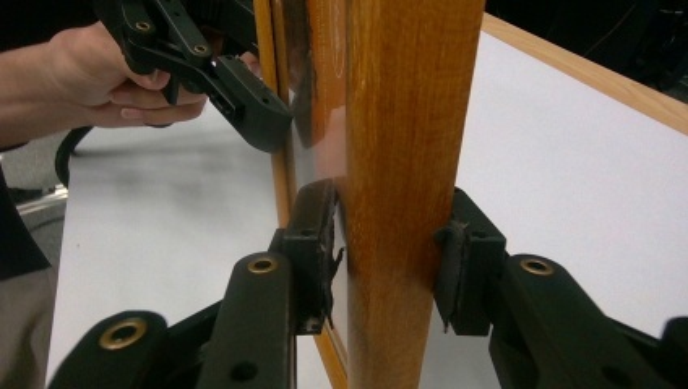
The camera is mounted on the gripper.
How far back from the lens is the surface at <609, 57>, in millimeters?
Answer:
1233 millimeters
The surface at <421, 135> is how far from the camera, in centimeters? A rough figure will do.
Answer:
7 centimeters
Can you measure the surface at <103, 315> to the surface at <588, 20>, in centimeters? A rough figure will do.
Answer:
154 centimeters
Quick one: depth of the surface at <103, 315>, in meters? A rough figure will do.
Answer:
0.21 meters
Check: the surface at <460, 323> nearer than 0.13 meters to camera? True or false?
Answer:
true
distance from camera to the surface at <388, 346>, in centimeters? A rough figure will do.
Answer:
9 centimeters
